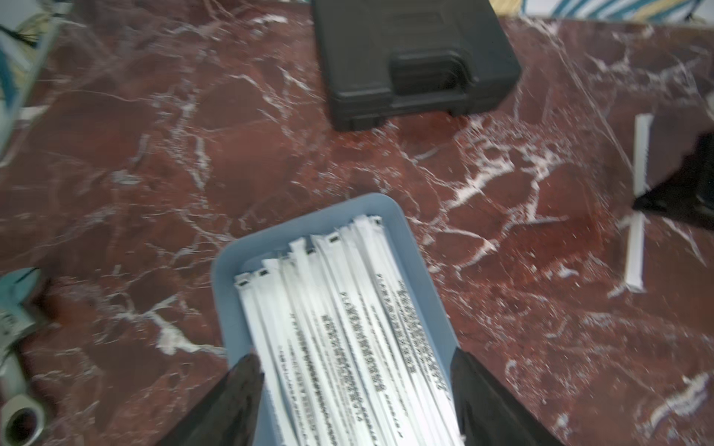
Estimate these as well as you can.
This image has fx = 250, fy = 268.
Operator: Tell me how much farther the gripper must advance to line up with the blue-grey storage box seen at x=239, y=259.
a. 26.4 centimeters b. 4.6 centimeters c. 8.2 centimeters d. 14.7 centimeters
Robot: d. 14.7 centimeters
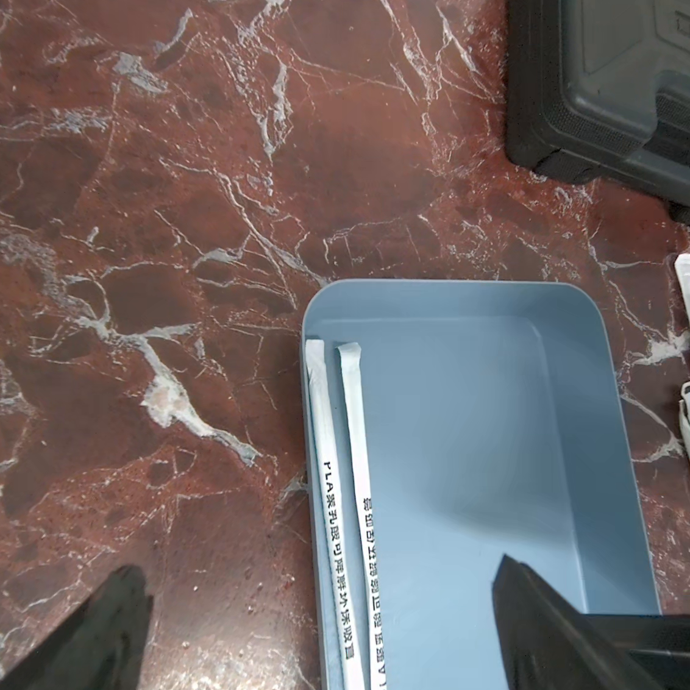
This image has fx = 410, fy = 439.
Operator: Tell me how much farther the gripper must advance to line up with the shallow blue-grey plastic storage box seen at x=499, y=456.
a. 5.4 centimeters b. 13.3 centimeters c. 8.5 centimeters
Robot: b. 13.3 centimeters
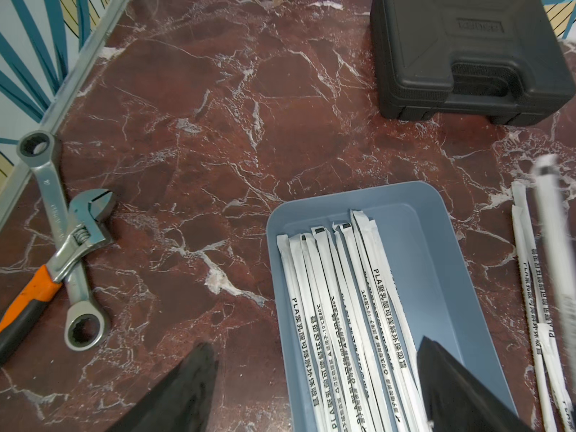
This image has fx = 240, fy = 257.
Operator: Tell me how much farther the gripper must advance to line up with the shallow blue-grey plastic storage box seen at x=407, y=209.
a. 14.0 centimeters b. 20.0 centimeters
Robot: b. 20.0 centimeters
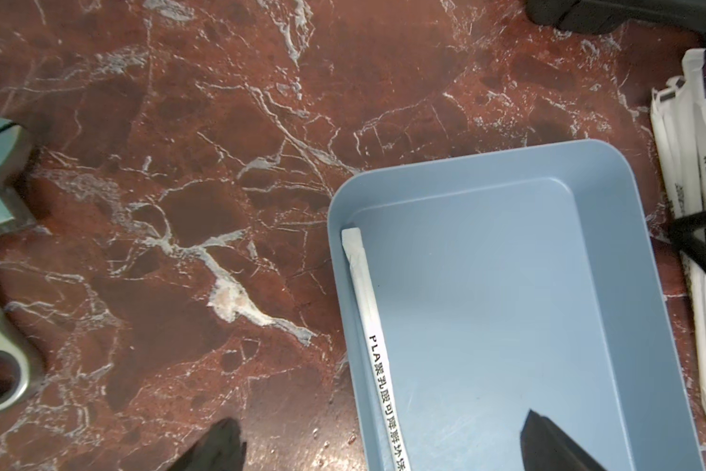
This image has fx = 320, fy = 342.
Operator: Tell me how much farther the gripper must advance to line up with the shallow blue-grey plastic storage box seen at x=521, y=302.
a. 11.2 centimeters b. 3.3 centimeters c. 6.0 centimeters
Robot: a. 11.2 centimeters
